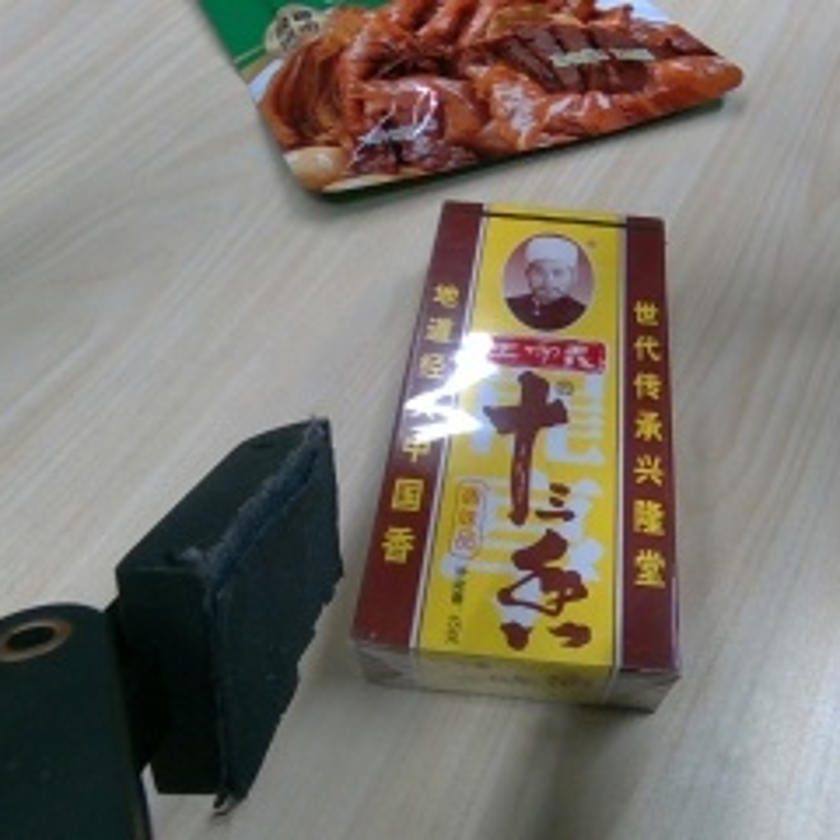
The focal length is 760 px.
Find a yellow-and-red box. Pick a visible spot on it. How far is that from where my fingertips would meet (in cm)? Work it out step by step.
Where the fingertips would meet: at (596, 470), depth ~ 11.4 cm
Yellow-and-red box: at (519, 579), depth ~ 14.0 cm
Forward = object depth - fingertip depth = 14.0 - 11.4 = 2.6 cm
Right of the fingertips ~ -1.2 cm
Down from the fingertips ~ 2.2 cm
Distance = sqrt(forward**2 + right**2 + down**2) = sqrt(2.6**2 + (-1.2)**2 + 2.2**2) = 3.6 cm
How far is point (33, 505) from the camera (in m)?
0.17
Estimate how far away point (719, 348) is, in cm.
20.7
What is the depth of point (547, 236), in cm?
19.3
